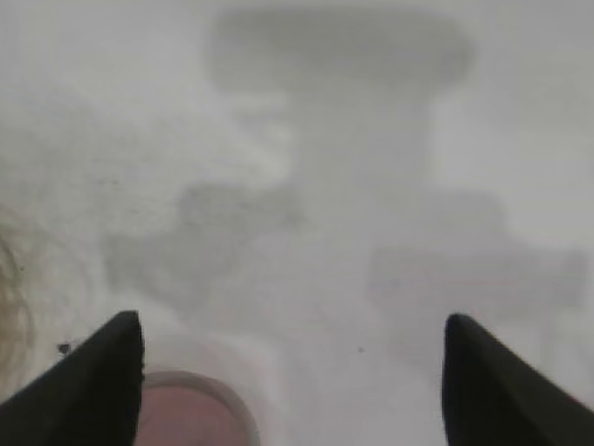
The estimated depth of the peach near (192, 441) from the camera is 0.201 m.
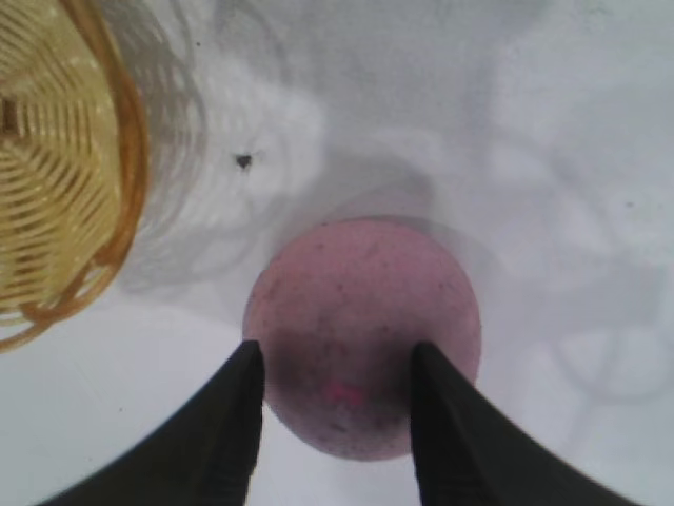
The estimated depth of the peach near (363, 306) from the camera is 0.124 m.
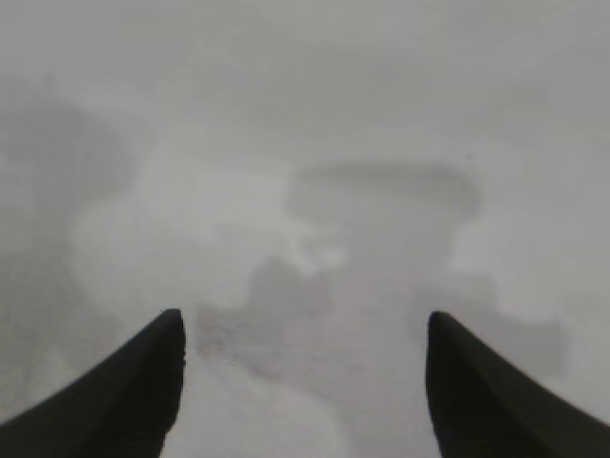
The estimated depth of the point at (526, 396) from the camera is 0.084 m.
